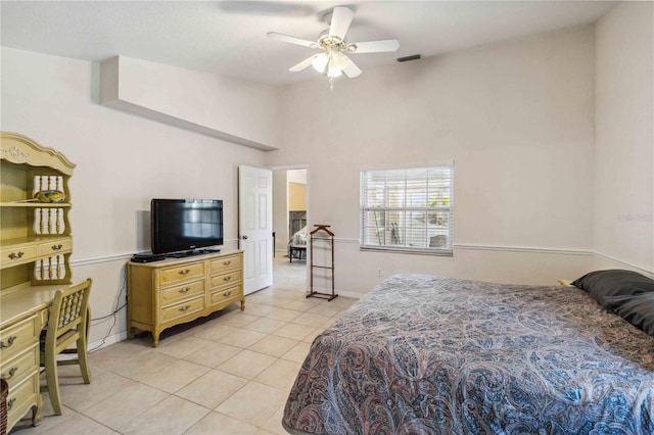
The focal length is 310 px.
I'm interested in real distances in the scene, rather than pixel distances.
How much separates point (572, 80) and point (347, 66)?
2597 mm

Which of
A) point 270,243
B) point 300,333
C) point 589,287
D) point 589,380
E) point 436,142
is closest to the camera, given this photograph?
point 589,380

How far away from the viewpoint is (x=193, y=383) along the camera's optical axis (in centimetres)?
253

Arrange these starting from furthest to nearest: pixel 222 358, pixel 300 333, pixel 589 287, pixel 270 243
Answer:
pixel 270 243, pixel 300 333, pixel 222 358, pixel 589 287

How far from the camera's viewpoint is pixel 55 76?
2.85 meters

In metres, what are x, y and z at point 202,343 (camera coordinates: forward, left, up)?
(3.27, 1.30, -1.32)

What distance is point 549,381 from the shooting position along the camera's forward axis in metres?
1.27

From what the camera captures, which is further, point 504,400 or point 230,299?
point 230,299

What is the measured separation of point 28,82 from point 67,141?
0.53 metres

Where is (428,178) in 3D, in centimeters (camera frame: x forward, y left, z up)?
(442, -143, 55)

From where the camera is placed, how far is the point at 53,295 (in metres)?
2.28

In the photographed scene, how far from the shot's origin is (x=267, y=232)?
18.0 ft

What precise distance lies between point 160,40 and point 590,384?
3.86 metres

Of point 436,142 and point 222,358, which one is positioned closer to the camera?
point 222,358

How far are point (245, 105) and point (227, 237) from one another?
6.53ft

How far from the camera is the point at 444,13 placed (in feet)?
9.86

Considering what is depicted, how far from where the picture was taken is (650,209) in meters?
2.35

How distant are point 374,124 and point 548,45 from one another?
86.7 inches

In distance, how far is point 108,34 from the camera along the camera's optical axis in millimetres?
2670

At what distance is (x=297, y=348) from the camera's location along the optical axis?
3154mm

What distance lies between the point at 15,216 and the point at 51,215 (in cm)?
25

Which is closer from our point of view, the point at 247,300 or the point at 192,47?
the point at 192,47

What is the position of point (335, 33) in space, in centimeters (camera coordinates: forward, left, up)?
(266, -7, 157)
